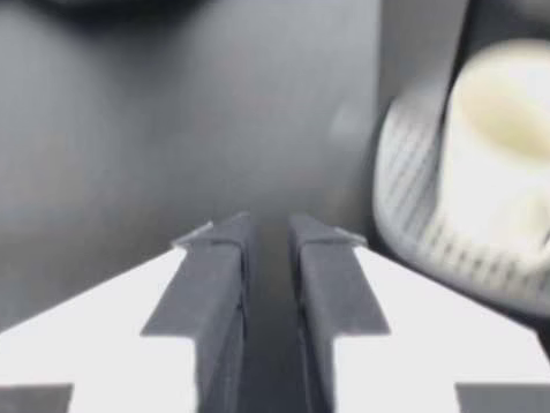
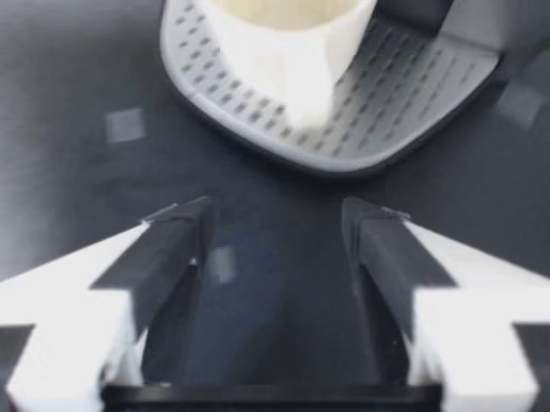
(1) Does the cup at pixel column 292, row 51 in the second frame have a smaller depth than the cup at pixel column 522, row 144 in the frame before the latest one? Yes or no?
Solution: Yes.
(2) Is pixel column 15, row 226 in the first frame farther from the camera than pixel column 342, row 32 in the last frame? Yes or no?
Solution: Yes.
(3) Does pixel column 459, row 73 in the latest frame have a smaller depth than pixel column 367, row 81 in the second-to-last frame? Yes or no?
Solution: Yes.
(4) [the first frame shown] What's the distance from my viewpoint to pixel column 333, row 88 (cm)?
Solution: 54.9 cm.
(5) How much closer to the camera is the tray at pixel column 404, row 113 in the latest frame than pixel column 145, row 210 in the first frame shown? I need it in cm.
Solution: 21.5 cm.
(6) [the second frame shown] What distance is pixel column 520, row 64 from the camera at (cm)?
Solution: 29.3 cm.
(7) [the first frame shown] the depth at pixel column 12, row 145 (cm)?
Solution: 52.8 cm.
